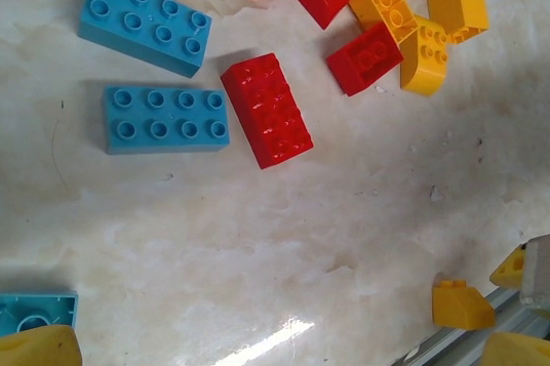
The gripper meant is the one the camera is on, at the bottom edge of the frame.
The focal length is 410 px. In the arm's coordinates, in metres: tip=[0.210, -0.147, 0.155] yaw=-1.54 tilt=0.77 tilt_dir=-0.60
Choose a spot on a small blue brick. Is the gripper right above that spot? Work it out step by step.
Small blue brick: at (33, 312)
Going straight down, the gripper lands at: (149, 297)
Offset right in the picture ≈ -0.053 m
Offset up in the picture ≈ -0.003 m
Picture right, in the arm's axes = (cos(yaw), sin(yaw)) = (cos(-1.54), sin(-1.54)) = (0.031, -1.000)
Picture up, in the arm's axes = (-sin(yaw), cos(yaw)) = (1.000, 0.031)
Move = offset right * picture right + offset up * picture up = -0.053 * (0.031, -1.000) + (-0.003) * (1.000, 0.031) = (-0.005, 0.053) m
New position = tip + move = (0.210, -0.147) + (-0.005, 0.053) = (0.205, -0.094) m
Distance to move = sqrt((-0.005)^2 + 0.053^2) = 0.053 m
Lined up (within 0.02 m)? 0.053 >= 0.02, so no
